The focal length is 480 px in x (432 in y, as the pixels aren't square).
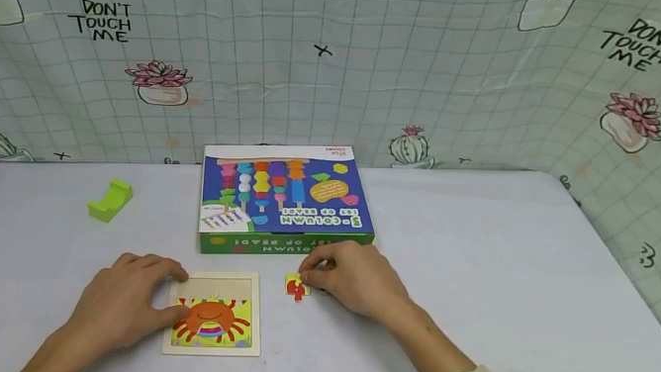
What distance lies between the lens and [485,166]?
823 mm

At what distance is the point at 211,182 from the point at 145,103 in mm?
149

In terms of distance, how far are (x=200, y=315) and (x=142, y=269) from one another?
0.312ft

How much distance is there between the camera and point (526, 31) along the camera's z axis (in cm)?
59.2

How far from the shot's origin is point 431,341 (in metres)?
0.500

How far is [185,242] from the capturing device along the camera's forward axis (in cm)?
64.0

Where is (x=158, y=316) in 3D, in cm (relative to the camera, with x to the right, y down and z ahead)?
(-18.6, 15.8, 52.2)

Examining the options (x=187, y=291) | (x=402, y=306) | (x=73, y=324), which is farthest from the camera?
(x=187, y=291)

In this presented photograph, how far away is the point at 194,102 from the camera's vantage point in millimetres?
618

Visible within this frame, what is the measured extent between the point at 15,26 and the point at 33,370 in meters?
0.389

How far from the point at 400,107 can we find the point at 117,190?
41.1cm

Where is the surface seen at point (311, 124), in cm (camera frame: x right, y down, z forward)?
(-2.7, -9.7, 69.1)

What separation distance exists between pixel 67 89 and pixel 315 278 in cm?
40.6

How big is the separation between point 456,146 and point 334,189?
20.7 cm

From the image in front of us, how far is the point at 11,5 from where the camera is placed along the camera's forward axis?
1.435 feet

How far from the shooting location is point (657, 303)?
2.241 ft

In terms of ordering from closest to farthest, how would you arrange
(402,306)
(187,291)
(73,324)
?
(73,324)
(402,306)
(187,291)

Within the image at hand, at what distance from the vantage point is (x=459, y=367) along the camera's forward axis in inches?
19.28

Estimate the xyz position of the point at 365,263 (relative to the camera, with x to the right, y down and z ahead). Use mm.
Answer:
(36, 93, 567)

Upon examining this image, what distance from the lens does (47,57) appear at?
508mm

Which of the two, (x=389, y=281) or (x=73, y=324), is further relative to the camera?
(x=389, y=281)

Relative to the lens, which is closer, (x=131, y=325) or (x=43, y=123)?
(x=131, y=325)

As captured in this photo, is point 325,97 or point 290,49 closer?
point 290,49
